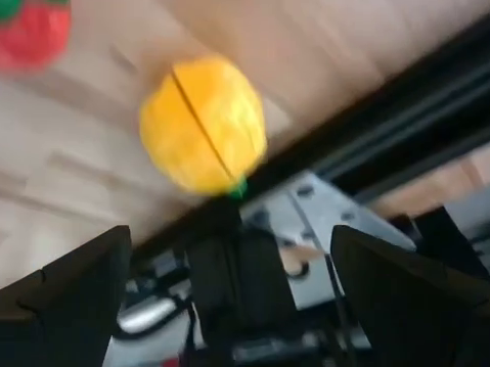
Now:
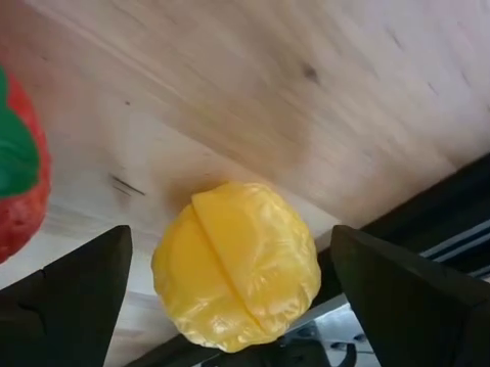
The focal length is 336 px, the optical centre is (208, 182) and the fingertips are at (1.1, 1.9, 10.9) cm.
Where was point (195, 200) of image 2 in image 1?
[175, 68]
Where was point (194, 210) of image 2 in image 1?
[174, 75]
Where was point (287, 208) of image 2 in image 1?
[243, 79]
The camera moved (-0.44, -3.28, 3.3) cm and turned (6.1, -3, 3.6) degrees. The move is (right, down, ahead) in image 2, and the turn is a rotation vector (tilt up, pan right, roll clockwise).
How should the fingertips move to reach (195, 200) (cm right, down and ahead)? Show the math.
Same point in image 1: (175, 68)
Lens distortion: small
Without the rotation = (175, 68) rotated by (-6.1, 3, -3.6) degrees = (188, 109)
Shift in y = 109 − 200 = -91 px
Pixels from centre = 109 − 182 = -73 px
Depth = (focal length × move down − pixels from centre × move ahead) / shift = (336 × (-3.28) − (-73) × 3.3) / (-91) = (-1102.08 − (-240.9)) / (-91) = -861.18 / (-91) = 9.5 cm
Right of the camera = (x − centre x) × depth / focal length = (195 − 208) × 9.5 / 336 = -0.4 cm
Down from the camera = (y − centre y) × depth / focal length = (200 − 182) × 9.5 / 336 = 0.5 cm
Offset = (right, down, depth) − fingertips = (-0.4, 0.5, 9.5) − (1.1, 1.9, 10.9) = (-1.5, -1.4, -1.4) cm
Between the fingers? maybe
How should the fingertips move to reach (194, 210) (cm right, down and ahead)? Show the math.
Same point in image 1: (174, 75)
Lens distortion: small
Without the rotation = (174, 75) rotated by (-6.1, 3, -3.6) degrees = (187, 115)
Shift in y = 115 − 210 = -95 px
Pixels from centre = 115 − 182 = -67 px
Depth = (focal length × move down − pixels from centre × move ahead) / shift = (336 × (-3.28) − (-67) × 3.3) / (-95) = (-1102.08 − (-221.1)) / (-95) = -880.98 / (-95) = 9.3 cm
Right of the camera = (x − centre x) × depth / focal length = (194 − 208) × 9.3 / 336 = -0.4 cm
Down from the camera = (y − centre y) × depth / focal length = (210 − 182) × 9.3 / 336 = 0.8 cm
Offset = (right, down, depth) − fingertips = (-0.4, 0.8, 9.3) − (1.1, 1.9, 10.9) = (-1.5, -1.1, -1.6) cm
Between the fingers? maybe
